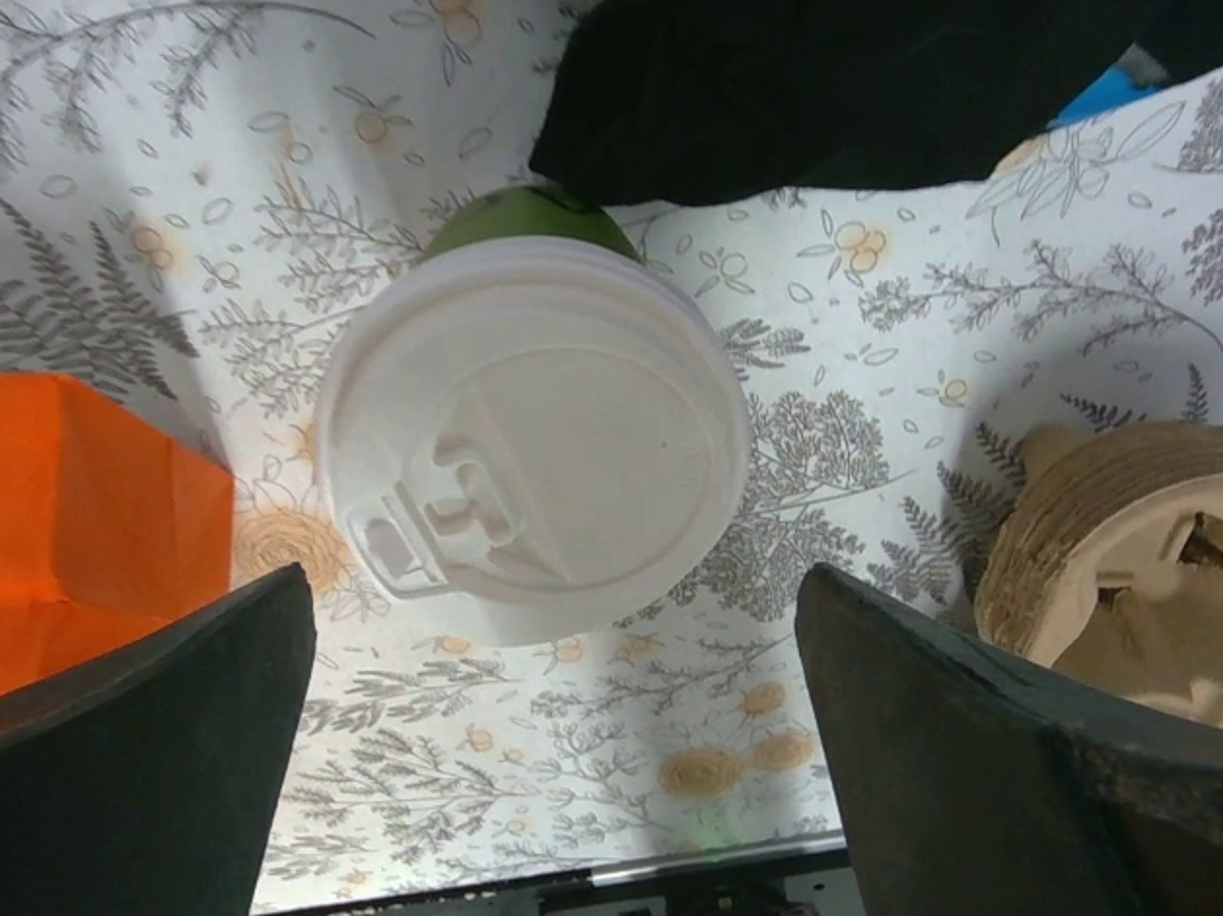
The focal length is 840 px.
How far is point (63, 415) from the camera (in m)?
0.20
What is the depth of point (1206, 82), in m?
0.24
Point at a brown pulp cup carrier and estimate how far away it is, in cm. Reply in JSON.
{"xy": [1177, 584], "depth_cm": 30.1}
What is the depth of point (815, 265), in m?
0.27
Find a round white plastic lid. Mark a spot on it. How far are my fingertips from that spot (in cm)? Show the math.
Where the fingertips would meet: pixel (553, 580), depth ≈ 14.9 cm
Round white plastic lid: pixel (535, 417), depth ≈ 15.8 cm
Forward = object depth − fingertip depth = 15.8 − 14.9 = 0.9 cm
Right of the fingertips ≈ -0.3 cm
Down from the fingertips ≈ -2.9 cm
Total distance = √(forward² + right² + down²) = √(0.9² + (-0.3)² + (-2.9)²) = 3.1 cm
